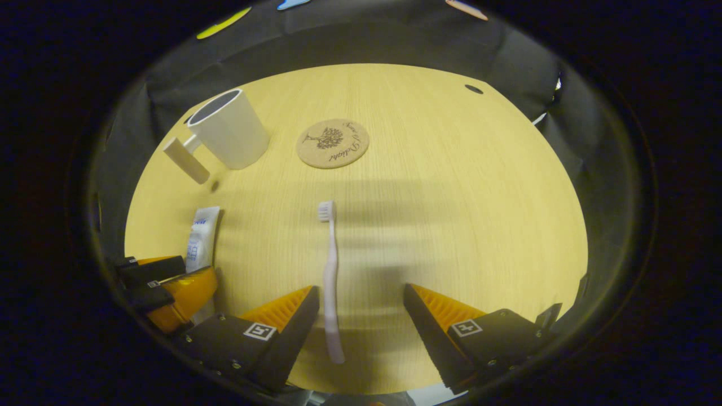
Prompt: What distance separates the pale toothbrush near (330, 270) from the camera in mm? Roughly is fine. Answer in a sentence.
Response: That's 169 mm.

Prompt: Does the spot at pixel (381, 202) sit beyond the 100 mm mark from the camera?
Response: yes

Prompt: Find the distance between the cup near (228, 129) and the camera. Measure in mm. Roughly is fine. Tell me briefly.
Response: Roughly 162 mm.

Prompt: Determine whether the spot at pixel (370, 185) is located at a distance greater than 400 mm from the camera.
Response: no

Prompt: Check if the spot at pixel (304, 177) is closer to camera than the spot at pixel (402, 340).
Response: no

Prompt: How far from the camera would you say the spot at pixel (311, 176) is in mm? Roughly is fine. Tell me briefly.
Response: 217 mm from the camera.

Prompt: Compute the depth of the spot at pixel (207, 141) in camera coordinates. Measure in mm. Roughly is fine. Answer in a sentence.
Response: I'd say 160 mm.

